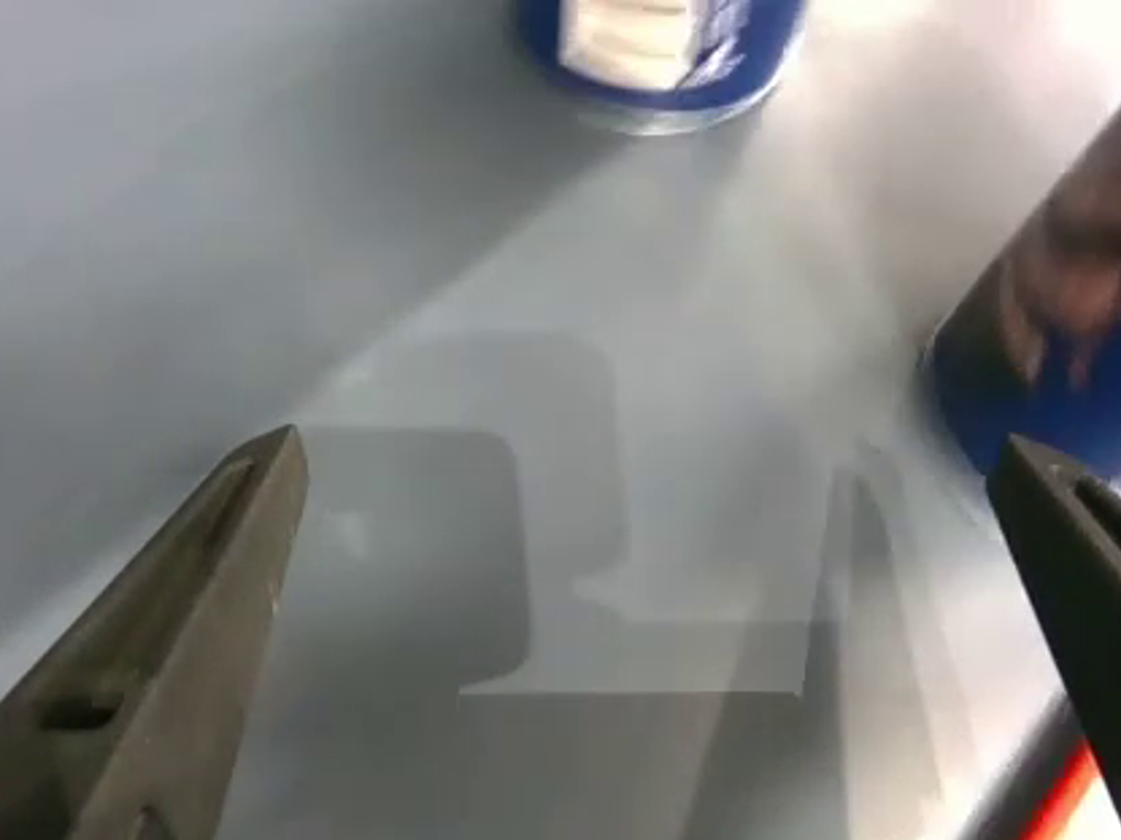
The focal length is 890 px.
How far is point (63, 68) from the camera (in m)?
0.197
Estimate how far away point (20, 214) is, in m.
0.181
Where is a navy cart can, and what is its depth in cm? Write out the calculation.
Location: (671, 63)
Edge pixels: (544, 67), (781, 67)
Span in the image = 781 - 544 = 237 px
True span ≈ 5.3 cm
Distance from the camera = focal length × true span / span in the image = 890 × 5.3 / 237 = 19.9 cm
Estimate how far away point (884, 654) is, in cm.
15.3
